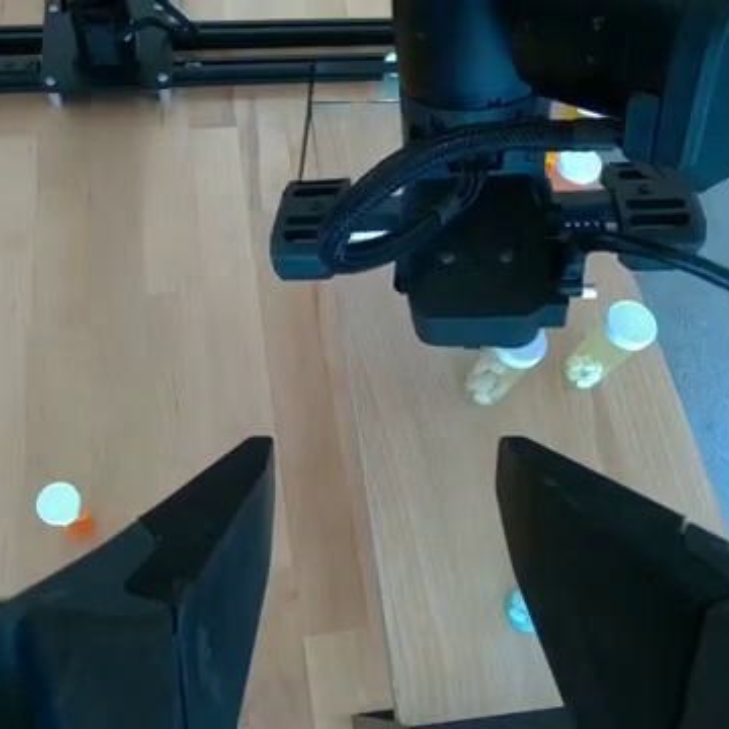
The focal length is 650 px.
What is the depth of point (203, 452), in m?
0.50
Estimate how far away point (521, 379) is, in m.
0.38
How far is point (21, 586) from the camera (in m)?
0.44
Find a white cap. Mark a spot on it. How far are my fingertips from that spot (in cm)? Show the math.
Where the fingertips would meet: at (377, 469), depth ≈ 10.9 cm
White cap: at (630, 320), depth ≈ 33.8 cm
Ahead = object depth - fingertip depth = 33.8 - 10.9 = 22.9 cm
Right of the fingertips ≈ 15.5 cm
Down from the fingertips ≈ -3.8 cm
Total distance = √(ahead² + right² + down²) = √(22.9² + 15.5² + (-3.8)²) = 27.9 cm
